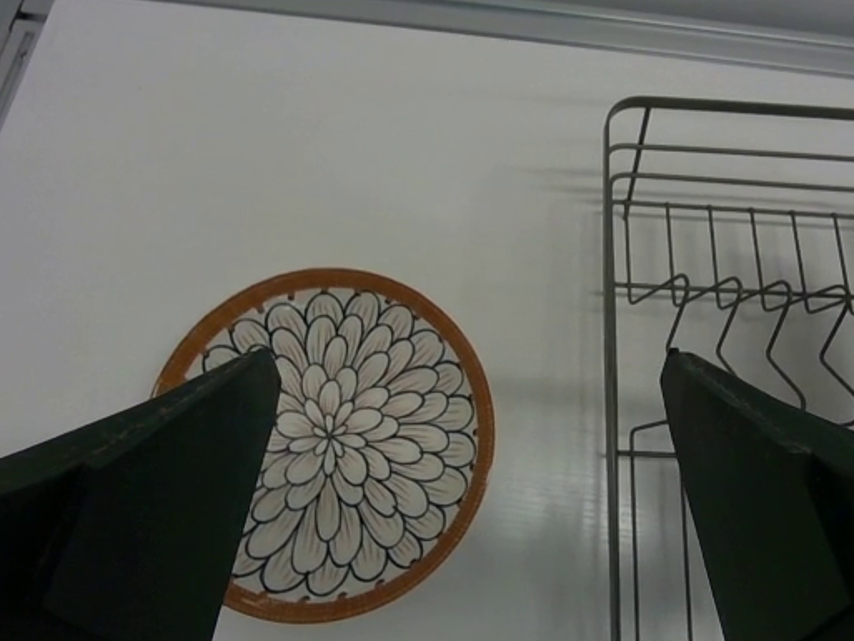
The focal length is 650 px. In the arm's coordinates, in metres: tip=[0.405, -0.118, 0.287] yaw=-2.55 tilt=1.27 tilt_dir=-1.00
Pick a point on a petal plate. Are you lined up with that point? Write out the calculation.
Petal plate: at (327, 443)
Where the gripper would land if lowered vertically: (451, 488)
Offset right in the image ~ -0.078 m
Offset up in the image ~ 0.028 m
Image right, in the arm's axes = (cos(yaw), sin(yaw)) = (cos(-2.55), sin(-2.55)) = (-0.830, -0.558)
Image up, in the arm's axes = (-sin(yaw), cos(yaw)) = (0.558, -0.830)
Move = offset right * image right + offset up * image up = -0.078 * (-0.830, -0.558) + 0.028 * (0.558, -0.830) = (0.080, 0.020) m
Target = tip + move = (0.405, -0.118) + (0.080, 0.020) = (0.485, -0.098) m
Distance to move = sqrt(0.080**2 + 0.020**2) = 0.082 m
Lined up (within 0.02 m)? 0.082 >= 0.02, so no
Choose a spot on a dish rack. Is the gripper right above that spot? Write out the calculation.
Dish rack: at (756, 283)
Where the gripper would land if lowered vertically: (451, 488)
Offset right in the image ~ 0.213 m
Offset up in the image ~ 0.140 m
Image right, in the arm's axes = (cos(yaw), sin(yaw)) = (cos(-2.55), sin(-2.55)) = (-0.830, -0.558)
Image up, in the arm's axes = (-sin(yaw), cos(yaw)) = (0.558, -0.830)
Move = offset right * image right + offset up * image up = 0.213 * (-0.830, -0.558) + 0.140 * (0.558, -0.830) = (-0.099, -0.235) m
Target = tip + move = (0.405, -0.118) + (-0.099, -0.235) = (0.306, -0.353) m
Distance to move = sqrt((-0.099)**2 + (-0.235)**2) = 0.255 m
Lined up (within 0.02 m)? 0.255 >= 0.02, so no
